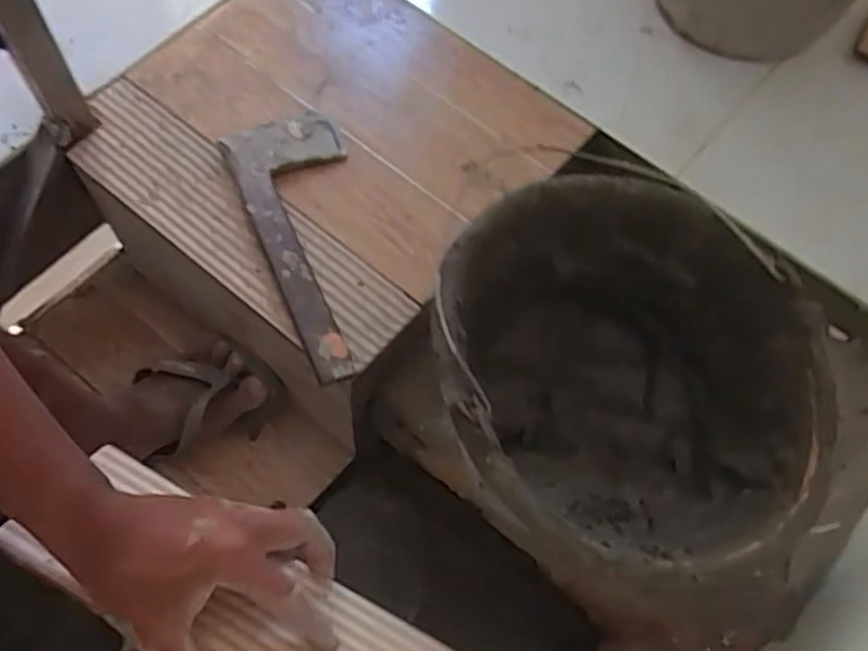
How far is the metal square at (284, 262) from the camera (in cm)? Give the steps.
Opposite edges: (254, 127), (354, 373)
Actual size ≈ 24.0 cm
Size in pixels = sqrt((354 - 254)^2 + (373 - 127)^2) = 266 px
Focal length ≈ 700 px
Distance from the camera = focal length * actual size / size in pixels = 700 * 24.0 / 266 = 63.2 cm
